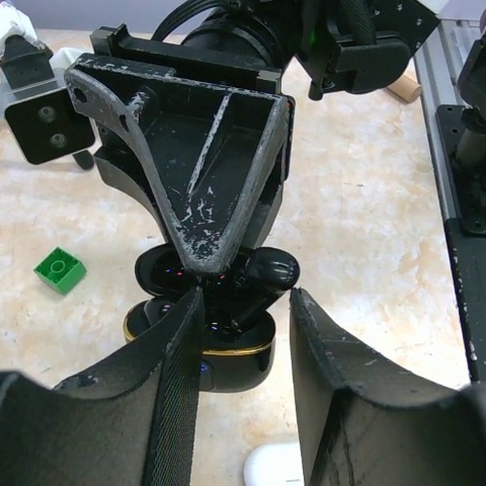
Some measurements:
Find the left/right offset of the green brick at (59, 270) relative to the tips of the gripper. -> 0.180 m to the left
gripper pushed 0.08 m where it points... still short of the green brick at (59, 270)? True or false? -> true
